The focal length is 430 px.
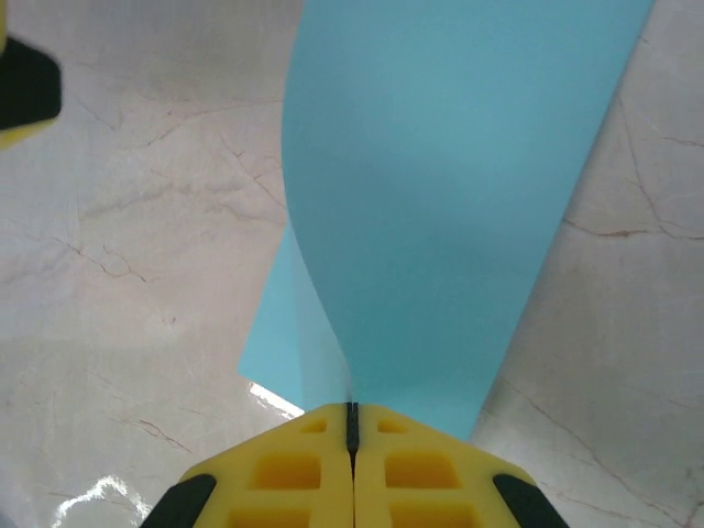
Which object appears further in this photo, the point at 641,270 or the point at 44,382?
the point at 44,382

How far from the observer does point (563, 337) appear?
135mm

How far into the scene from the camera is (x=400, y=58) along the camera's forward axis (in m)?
0.16

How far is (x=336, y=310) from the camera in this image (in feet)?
0.54

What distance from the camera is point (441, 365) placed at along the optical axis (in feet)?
0.48

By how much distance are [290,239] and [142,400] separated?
0.11 metres

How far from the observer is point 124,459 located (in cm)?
20.5

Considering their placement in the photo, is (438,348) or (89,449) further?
(89,449)

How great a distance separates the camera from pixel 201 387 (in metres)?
0.19

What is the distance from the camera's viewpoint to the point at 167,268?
0.20 metres

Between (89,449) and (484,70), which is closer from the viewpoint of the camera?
(484,70)

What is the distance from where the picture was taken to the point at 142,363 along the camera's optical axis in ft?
0.67

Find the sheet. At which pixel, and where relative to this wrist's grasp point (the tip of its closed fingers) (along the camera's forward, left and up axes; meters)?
[462, 198], offset (0.055, -0.038, 0.058)

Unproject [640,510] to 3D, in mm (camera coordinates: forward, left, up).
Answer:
(124, -85, -71)

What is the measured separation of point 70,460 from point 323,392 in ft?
0.50

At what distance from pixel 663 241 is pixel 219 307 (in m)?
0.16

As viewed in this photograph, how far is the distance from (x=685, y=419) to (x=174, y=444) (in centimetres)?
19.2

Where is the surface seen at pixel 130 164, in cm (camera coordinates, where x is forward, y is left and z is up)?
(21.8, 11.0, 5.1)
